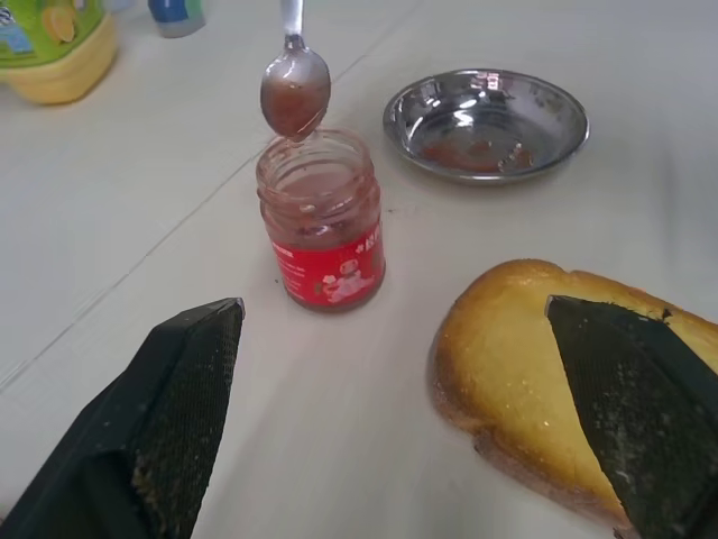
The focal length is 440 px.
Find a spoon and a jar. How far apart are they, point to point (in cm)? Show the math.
Spoon: pixel (295, 90), depth ≈ 17.0 cm
Jar: pixel (342, 207), depth ≈ 18.8 cm
Offset in the image plane ≈ 4.6 cm
Depth offset = 18.8 − 17.0 = 1.8 cm
Distance = √(offset in the image plane² + depth offset²) = √(4.6² + 1.8²) = 4.9 cm
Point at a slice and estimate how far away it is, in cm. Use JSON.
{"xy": [499, 378], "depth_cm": 18.5}
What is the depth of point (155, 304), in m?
0.25
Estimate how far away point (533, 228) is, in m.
0.27
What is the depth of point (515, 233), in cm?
26.5
